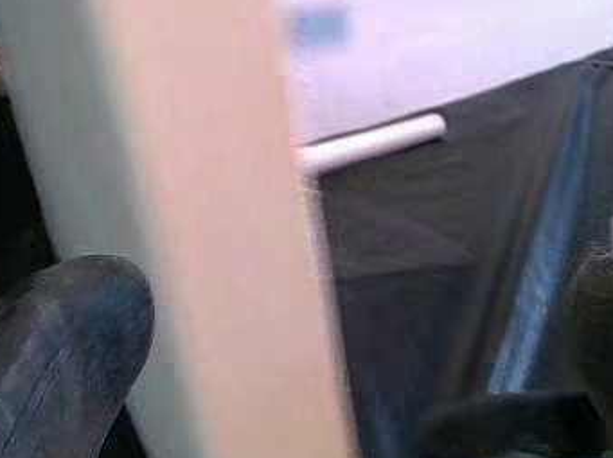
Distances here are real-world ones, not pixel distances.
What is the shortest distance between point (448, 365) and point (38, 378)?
0.332 meters

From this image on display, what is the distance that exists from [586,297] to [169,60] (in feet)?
0.324

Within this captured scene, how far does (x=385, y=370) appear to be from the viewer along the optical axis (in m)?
0.390

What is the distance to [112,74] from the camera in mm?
156

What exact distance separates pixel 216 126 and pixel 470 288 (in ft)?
1.030

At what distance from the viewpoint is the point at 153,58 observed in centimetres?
15.6

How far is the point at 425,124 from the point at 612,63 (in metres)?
0.243

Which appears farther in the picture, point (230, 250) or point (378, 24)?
point (378, 24)

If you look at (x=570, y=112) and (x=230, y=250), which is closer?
(x=230, y=250)

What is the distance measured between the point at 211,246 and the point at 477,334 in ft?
0.875

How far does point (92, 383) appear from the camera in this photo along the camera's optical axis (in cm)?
8.4

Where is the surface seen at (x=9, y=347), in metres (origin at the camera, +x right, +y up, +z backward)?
(-0.029, -0.011, -0.071)

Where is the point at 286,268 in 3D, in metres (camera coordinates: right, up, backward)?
(-0.005, -0.009, -0.179)

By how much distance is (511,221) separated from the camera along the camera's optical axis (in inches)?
20.40

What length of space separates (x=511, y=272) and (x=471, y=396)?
0.407 ft

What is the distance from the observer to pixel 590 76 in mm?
780

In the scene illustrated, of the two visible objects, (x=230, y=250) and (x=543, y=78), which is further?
(x=543, y=78)

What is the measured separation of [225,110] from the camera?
164 mm

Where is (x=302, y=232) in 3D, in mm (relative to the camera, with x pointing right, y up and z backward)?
(-1, -1, -179)

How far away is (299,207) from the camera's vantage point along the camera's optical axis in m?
0.177

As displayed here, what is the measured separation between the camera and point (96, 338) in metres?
0.085
